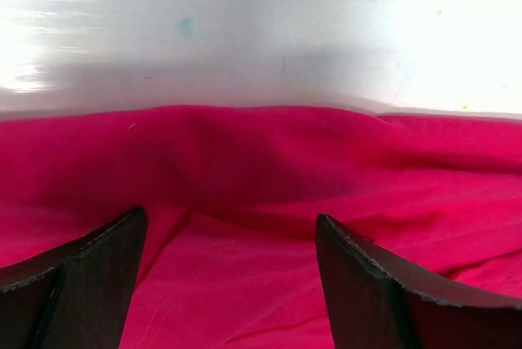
[request] What's the straight-line gap from fingertip to the red cloth at (254, 257)? A rough figure will do. Answer in a sentence.
[reply] The red cloth at (254, 257) is located 4 cm from the end effector's fingertips.
